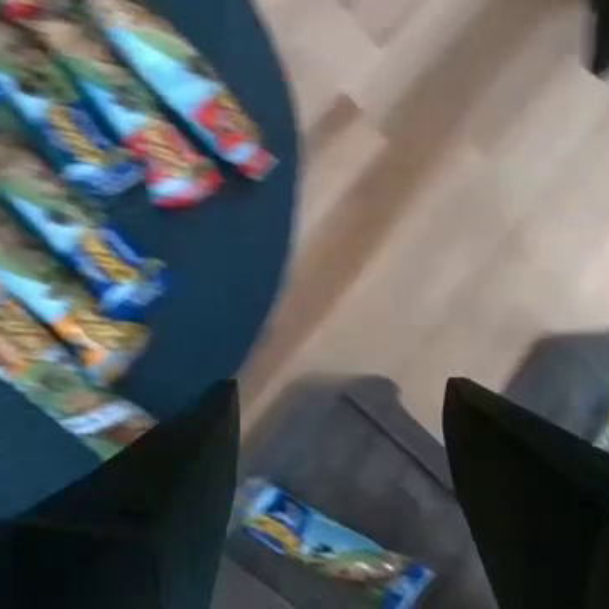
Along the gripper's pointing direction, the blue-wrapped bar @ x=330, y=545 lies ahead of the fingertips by 155 mm.
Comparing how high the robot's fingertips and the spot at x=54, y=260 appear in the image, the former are lower.
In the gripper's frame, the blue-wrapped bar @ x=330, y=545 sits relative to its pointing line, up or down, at 189 mm down.
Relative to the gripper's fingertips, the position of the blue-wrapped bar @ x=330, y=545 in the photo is lower.
